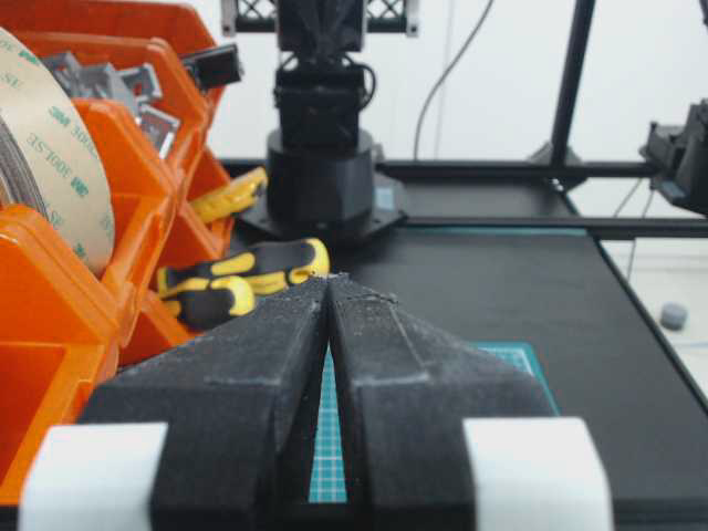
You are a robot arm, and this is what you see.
**How far away from the viewer does point <274, 384> sit? (Unit: inches)**
2.5

**In this picture, how far from the camera is point <59, 23>? (Unit: inches)**
26.3

**Is point <402, 123> or point <258, 268> the nearer one?**
point <258, 268>

**Find the distance between point <225, 75> and the camera. (Unit: inches)**
25.1

**Camera-to-point <509, 80> range? (Unit: inches)**
70.8

**Is point <262, 278> less than 10 inches from the camera? Answer yes or no.**
no

**Say how far point <262, 278> is from point <509, 80>. (Unit: inches)**
57.1

**Point <225, 75> from point <258, 268>, distance? (Unit: inches)**
8.4

